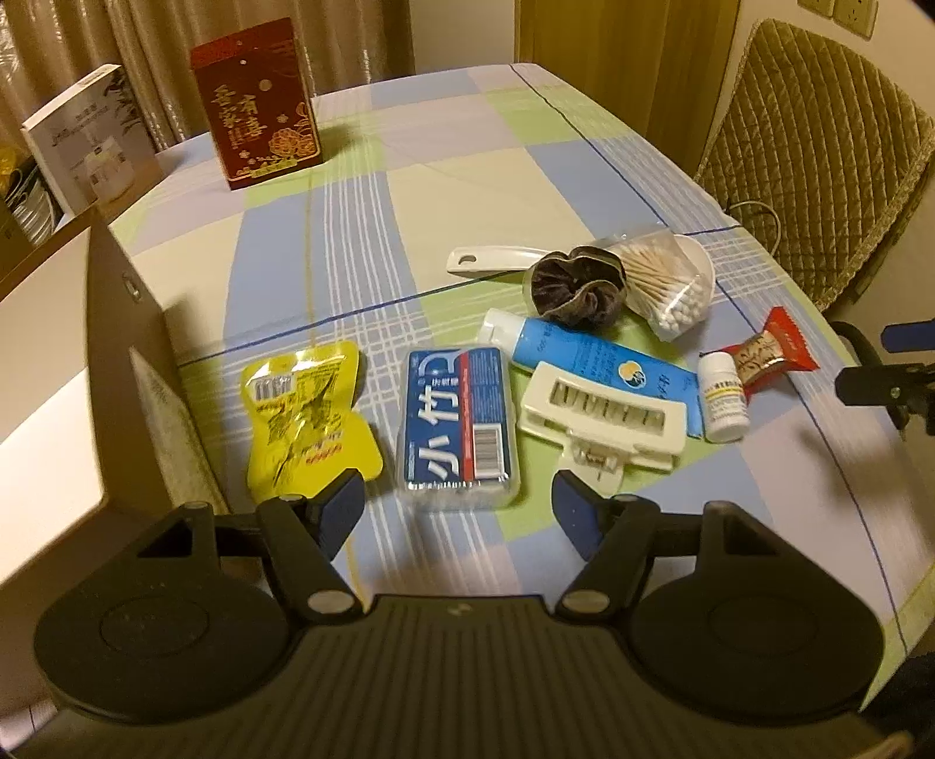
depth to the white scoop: 29.2 cm
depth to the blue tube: 23.2 cm
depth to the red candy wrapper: 21.0 cm
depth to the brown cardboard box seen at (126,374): 15.6 cm
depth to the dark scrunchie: 23.7 cm
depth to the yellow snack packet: 21.9 cm
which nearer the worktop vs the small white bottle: the small white bottle
